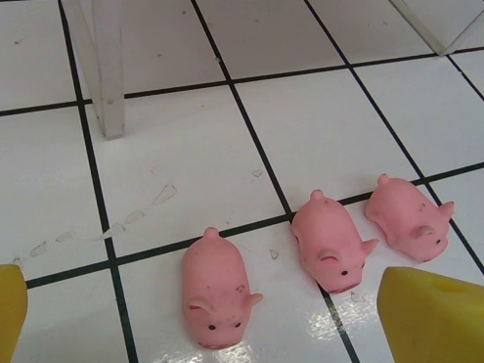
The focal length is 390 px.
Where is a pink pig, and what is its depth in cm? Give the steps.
Pixel: (219, 300)
Opposite edges: (191, 247), (240, 339)
Span in the image = sqrt((240 - 191)^2 + (339 - 247)^2) = 104 px
Physical span: about 4.4 cm
Distance = focal length * physical span / span in the image = 390 * 4.4 / 104 = 16.5 cm
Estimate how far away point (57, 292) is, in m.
0.178
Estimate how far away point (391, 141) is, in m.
0.261
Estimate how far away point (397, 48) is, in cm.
31.7
